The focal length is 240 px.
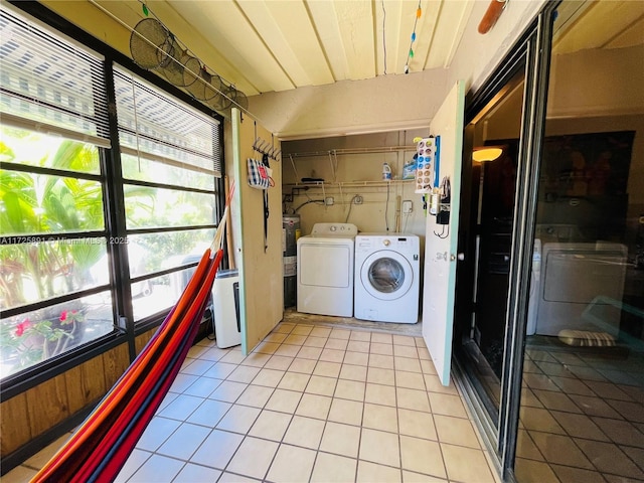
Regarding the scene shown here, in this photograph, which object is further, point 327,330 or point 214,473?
point 327,330

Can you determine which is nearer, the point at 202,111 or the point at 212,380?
the point at 212,380

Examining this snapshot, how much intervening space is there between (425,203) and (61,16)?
275 centimetres

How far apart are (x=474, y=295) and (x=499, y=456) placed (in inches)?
46.2

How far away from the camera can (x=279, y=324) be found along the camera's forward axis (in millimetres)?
2764

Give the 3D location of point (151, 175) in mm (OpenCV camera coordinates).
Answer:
(-1381, -533, 1949)

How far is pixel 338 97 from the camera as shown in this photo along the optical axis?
7.98ft

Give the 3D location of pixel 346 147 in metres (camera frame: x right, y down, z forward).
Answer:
(0.34, -1.31, 3.36)

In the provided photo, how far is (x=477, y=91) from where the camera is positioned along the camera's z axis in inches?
60.8

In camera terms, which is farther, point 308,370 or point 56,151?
point 308,370

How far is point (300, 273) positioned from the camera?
294 centimetres

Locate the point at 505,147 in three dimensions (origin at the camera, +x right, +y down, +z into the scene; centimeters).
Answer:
(139, -71, 182)

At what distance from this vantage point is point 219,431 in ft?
4.53

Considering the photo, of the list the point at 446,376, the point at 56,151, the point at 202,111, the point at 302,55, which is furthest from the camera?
the point at 202,111

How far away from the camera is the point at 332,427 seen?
140 cm

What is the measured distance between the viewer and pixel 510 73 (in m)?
1.24

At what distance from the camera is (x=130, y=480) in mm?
1113

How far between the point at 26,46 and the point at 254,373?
233cm

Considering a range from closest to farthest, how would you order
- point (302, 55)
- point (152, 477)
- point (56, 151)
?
point (152, 477), point (56, 151), point (302, 55)

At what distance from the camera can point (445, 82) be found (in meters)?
2.19

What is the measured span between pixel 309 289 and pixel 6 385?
2.25 metres

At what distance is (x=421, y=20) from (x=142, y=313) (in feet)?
9.70

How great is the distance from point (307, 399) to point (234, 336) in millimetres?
1012
